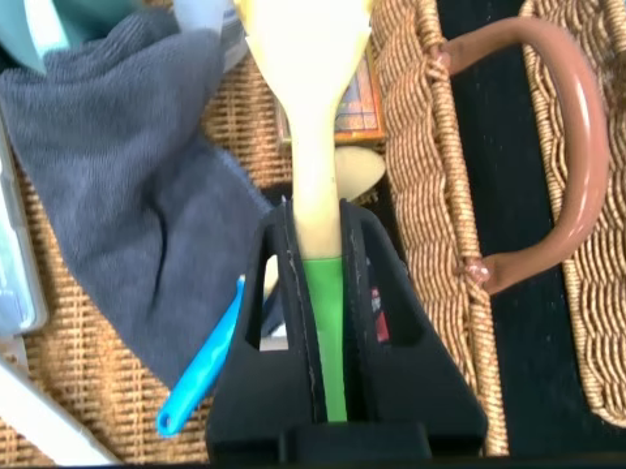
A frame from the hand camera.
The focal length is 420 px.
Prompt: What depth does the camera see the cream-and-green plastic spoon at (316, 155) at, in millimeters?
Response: 109 millimeters

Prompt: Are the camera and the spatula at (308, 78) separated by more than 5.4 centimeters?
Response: Yes

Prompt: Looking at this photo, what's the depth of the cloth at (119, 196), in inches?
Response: 6.5 inches

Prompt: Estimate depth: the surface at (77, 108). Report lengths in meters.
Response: 0.145 meters

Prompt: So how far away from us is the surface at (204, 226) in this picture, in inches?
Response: 8.0 inches

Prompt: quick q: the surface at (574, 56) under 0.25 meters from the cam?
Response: Yes

